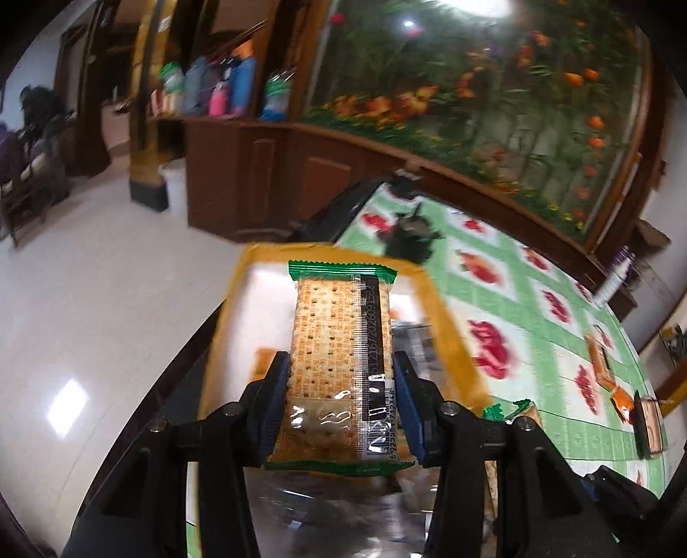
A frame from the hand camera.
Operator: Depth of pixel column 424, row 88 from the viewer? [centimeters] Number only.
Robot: 93.2
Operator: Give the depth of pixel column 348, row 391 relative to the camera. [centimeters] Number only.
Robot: 10.4
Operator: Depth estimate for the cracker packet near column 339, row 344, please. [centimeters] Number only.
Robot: 11.7
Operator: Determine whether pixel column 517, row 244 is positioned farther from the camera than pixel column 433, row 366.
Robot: yes
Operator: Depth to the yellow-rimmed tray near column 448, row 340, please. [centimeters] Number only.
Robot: 22.3
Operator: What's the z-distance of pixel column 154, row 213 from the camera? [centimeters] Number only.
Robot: 158.4
